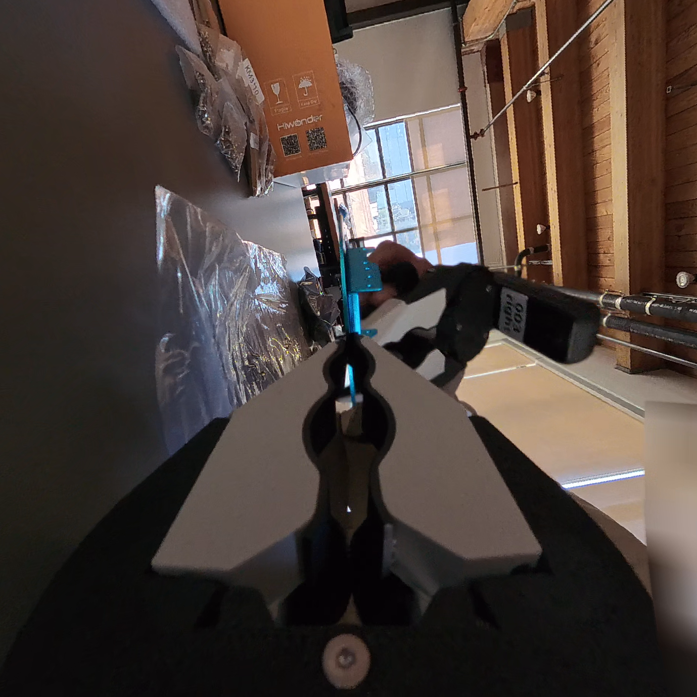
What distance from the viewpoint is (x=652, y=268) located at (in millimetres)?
3594

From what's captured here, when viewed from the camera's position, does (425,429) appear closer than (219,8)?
Yes

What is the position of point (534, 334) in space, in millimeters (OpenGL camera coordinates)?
(138, 8, -301)

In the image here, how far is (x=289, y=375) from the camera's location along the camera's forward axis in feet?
0.359

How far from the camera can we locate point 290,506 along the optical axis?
0.236 ft

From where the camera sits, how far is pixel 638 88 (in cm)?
331.6

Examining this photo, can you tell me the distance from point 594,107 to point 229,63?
5.154 metres

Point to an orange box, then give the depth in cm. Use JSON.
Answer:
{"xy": [269, 24], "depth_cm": 36.3}

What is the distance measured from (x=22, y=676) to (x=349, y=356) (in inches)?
4.02

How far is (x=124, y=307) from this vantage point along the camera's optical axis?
0.414 feet

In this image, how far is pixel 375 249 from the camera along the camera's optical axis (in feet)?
1.090

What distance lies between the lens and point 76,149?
0.121 meters

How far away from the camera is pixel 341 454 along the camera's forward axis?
1.660ft

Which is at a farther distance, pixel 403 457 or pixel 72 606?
pixel 403 457

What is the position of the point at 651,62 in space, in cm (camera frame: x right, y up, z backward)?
(234.0, 218.0, -327.5)

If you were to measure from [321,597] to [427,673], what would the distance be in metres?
0.160

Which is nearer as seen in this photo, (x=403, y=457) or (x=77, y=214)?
(x=403, y=457)

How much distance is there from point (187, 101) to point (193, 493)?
22.9 cm
